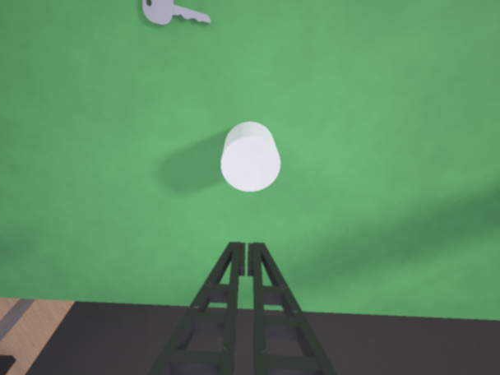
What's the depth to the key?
0.163 m
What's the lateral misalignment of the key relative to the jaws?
0.058 m left
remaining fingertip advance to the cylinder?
0.090 m
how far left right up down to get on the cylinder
0.001 m right, 0.006 m up
